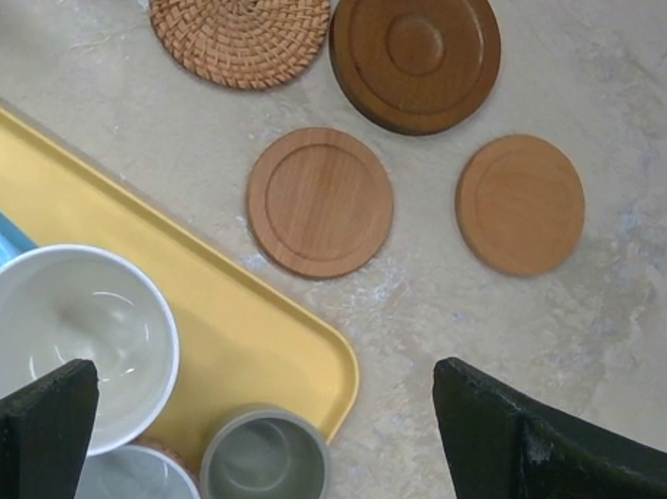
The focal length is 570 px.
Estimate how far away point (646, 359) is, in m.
0.386
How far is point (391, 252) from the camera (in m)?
0.353
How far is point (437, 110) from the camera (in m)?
0.350
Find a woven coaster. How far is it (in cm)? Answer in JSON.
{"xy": [240, 19], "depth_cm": 33.2}
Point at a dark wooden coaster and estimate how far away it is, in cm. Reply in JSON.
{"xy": [414, 36], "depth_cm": 35.0}
